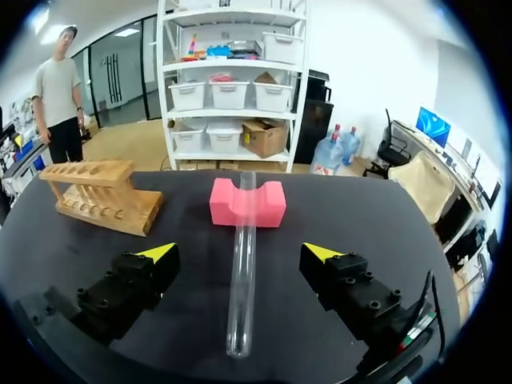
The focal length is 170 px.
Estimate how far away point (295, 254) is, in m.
0.17
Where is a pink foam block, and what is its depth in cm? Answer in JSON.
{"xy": [228, 207], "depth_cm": 17.7}
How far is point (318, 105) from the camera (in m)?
1.33
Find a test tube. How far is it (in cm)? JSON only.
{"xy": [248, 243], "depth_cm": 14.9}
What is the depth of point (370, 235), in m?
0.19
